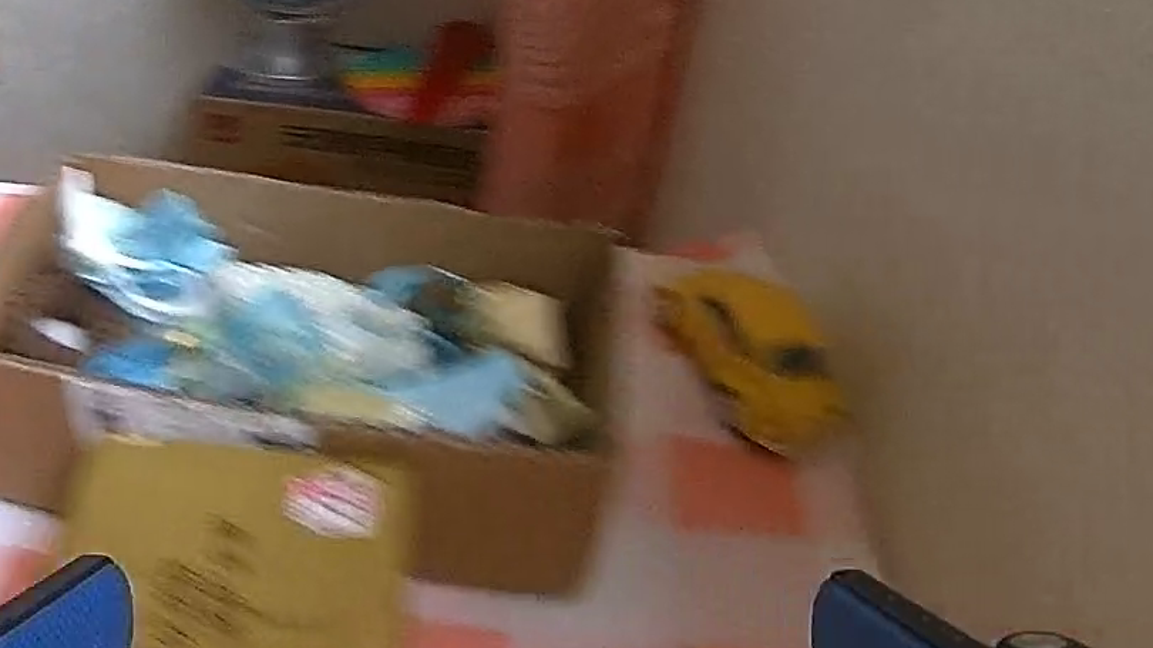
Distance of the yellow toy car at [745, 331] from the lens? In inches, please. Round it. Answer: Approximately 17 inches.
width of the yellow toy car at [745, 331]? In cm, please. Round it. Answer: 5 centimetres, roughly.
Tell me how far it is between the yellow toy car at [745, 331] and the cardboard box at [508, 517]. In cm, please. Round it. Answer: Roughly 16 centimetres in a straight line.
